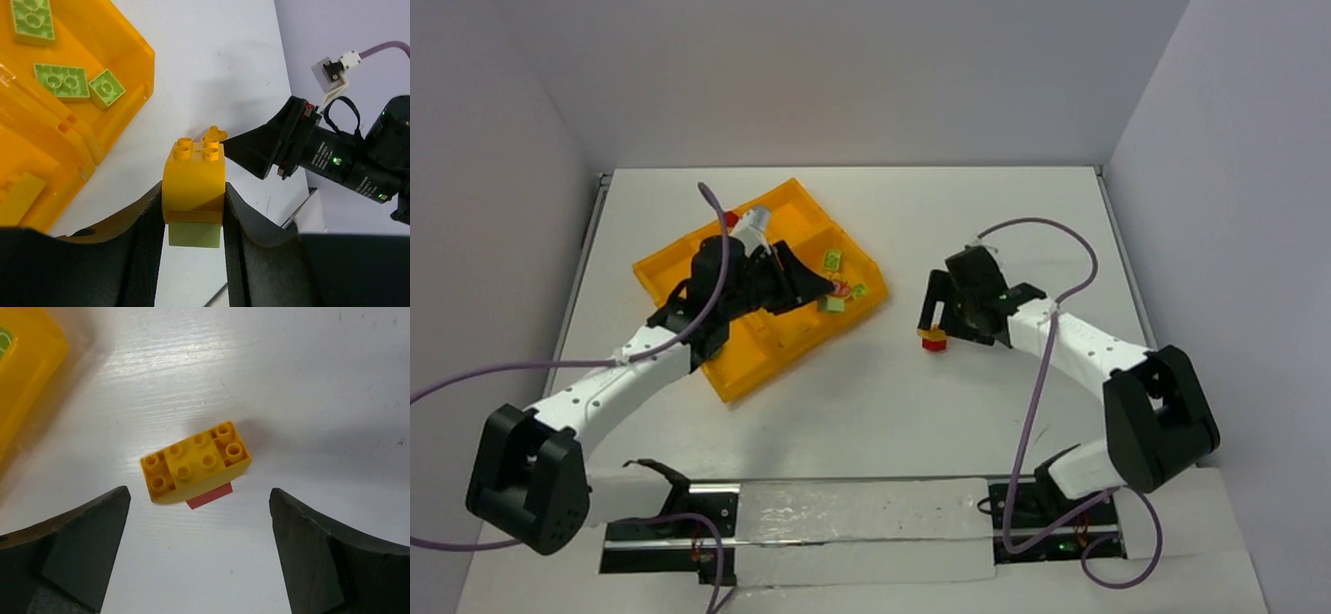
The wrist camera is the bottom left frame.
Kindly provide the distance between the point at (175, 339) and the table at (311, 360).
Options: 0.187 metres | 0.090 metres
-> 0.090 metres
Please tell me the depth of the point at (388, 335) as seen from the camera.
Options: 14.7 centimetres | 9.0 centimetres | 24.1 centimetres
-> 14.7 centimetres
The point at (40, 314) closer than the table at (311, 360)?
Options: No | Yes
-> No
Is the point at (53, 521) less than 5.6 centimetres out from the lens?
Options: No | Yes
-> No
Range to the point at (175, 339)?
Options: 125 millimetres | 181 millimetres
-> 181 millimetres
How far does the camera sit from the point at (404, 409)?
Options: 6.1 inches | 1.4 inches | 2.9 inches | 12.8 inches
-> 6.1 inches
